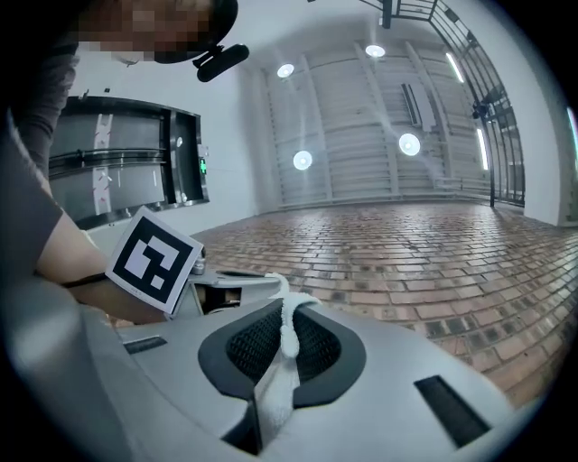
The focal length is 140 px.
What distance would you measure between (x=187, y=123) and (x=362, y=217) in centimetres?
371.1

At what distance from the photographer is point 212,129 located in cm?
248.1

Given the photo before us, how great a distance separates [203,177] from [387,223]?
3.110m

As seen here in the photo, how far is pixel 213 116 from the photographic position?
2.443m

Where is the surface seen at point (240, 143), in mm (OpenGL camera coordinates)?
(-1368, 2440, -3324)

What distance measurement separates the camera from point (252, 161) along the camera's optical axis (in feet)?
12.456

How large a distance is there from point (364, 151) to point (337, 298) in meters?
4.463

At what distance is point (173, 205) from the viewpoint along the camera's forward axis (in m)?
1.906

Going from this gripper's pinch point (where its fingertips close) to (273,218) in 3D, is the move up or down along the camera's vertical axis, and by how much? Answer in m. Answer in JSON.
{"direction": "up", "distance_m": 0.261}

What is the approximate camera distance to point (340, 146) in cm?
363.7

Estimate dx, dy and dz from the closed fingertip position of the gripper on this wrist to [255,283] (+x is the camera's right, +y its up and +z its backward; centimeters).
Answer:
(-3.5, -1.4, -5.2)

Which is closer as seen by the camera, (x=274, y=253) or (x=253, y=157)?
(x=274, y=253)

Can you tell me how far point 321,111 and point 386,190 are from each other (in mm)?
3231

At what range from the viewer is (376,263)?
0.544m

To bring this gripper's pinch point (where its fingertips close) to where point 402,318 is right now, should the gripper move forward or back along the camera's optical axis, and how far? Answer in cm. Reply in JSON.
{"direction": "forward", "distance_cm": 15.3}

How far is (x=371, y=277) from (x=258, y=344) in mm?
527

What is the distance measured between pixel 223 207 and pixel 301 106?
4179 millimetres

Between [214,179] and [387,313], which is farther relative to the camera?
[214,179]

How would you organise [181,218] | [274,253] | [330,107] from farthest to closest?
[330,107] > [181,218] > [274,253]

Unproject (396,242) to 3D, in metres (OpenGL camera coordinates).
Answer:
(0.660, -0.077, -0.707)

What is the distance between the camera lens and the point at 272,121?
4.178m

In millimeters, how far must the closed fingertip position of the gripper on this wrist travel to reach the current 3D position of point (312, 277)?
470

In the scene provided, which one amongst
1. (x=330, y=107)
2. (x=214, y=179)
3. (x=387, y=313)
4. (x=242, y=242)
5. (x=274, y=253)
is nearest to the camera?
(x=387, y=313)

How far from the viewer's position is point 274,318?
0.288 ft

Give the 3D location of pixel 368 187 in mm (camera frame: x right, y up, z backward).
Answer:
(2347, 1273, -3642)

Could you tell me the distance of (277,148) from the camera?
4.377 m

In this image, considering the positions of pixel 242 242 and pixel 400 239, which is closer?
pixel 400 239
